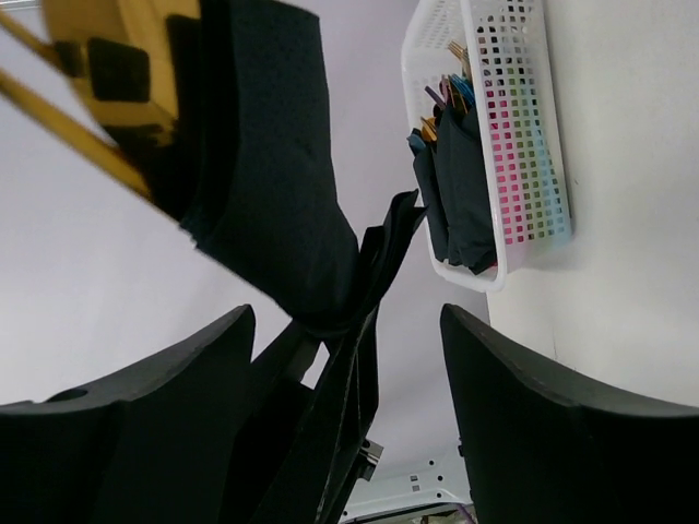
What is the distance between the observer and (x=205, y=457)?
0.10m

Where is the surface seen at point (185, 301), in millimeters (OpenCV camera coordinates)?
(-298, 61, 764)

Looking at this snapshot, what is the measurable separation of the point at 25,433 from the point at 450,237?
556 mm

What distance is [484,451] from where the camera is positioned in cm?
10.8

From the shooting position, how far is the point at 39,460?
53 millimetres

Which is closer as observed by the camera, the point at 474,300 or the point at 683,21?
the point at 683,21

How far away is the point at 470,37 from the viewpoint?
0.40 meters

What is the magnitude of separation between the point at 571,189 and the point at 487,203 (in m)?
0.09

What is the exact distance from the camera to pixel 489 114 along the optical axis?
40.9 centimetres

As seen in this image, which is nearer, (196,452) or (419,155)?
(196,452)

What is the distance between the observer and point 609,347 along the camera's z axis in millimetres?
437

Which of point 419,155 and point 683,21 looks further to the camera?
point 419,155

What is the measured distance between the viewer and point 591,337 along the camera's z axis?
46.5 centimetres

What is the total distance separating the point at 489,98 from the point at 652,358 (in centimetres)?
28.1

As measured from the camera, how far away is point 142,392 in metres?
0.08

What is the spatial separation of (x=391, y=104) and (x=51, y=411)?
30.21 inches

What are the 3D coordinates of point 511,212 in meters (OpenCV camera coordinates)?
(0.159, -0.055, 0.419)
